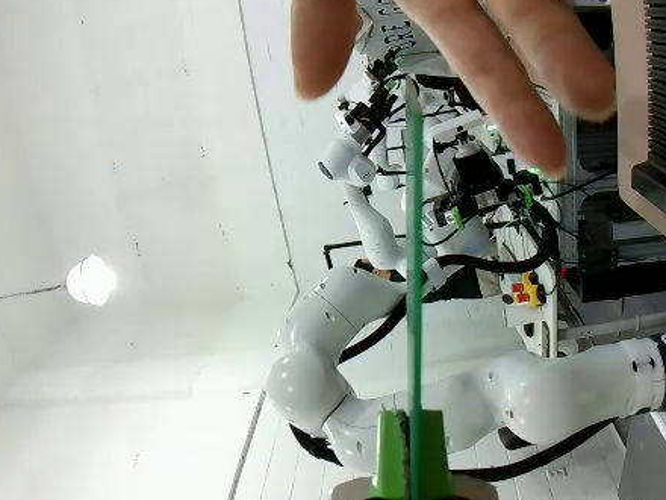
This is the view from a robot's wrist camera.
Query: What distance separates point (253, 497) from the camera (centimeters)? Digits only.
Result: 322.4
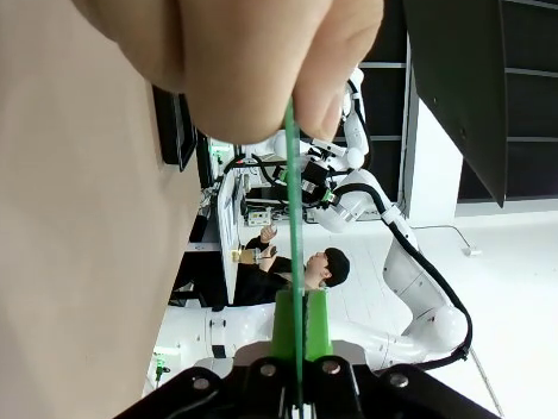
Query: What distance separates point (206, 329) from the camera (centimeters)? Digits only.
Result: 87.5
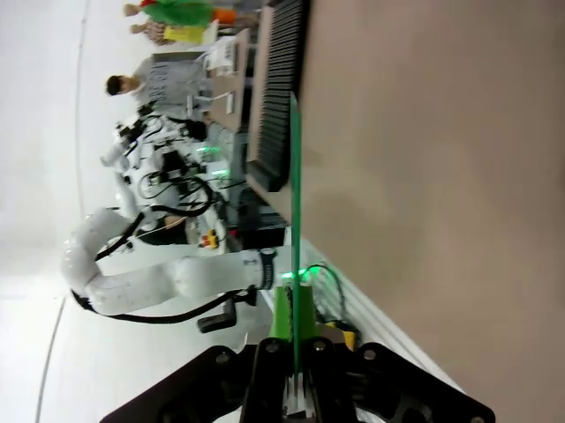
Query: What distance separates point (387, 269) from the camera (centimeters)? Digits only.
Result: 41.4
